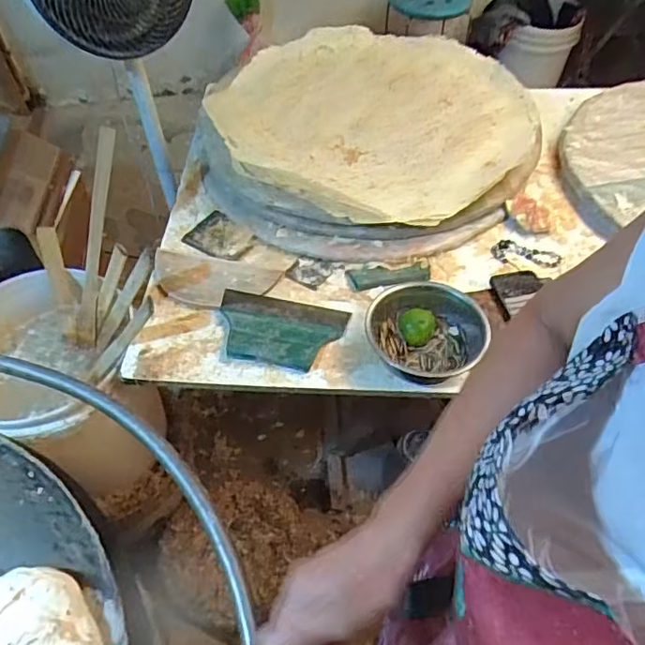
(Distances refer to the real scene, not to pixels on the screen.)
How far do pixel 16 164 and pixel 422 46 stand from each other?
98.1 centimetres

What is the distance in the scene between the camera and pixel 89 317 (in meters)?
0.952

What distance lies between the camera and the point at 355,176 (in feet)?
3.200

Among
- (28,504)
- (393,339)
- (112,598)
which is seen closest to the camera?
(112,598)

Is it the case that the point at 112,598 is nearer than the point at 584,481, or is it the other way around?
the point at 584,481

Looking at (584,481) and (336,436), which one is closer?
(584,481)

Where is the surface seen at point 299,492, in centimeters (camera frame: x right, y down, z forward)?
(-5.6, 41.4, 139.2)

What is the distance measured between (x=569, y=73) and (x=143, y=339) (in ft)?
6.685

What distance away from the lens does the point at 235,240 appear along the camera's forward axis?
970mm

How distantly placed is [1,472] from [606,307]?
21.33 inches

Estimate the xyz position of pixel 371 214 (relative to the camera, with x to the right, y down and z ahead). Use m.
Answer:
(0.078, -0.172, 0.910)

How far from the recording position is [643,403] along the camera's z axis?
0.260 metres

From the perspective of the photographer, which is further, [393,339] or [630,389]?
[393,339]

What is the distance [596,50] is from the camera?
2172 millimetres

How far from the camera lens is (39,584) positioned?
0.453m

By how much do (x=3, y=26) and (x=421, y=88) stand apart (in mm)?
1855

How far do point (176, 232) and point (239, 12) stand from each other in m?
1.379

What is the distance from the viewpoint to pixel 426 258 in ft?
3.081

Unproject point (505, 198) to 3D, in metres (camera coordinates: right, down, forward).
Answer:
(0.319, -0.216, 0.995)

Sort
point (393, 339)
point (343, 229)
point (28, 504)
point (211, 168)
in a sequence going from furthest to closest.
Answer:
point (211, 168) > point (343, 229) > point (393, 339) > point (28, 504)

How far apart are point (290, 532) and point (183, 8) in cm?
98.0

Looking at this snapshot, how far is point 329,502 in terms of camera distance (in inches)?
54.23

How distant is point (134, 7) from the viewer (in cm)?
98.6
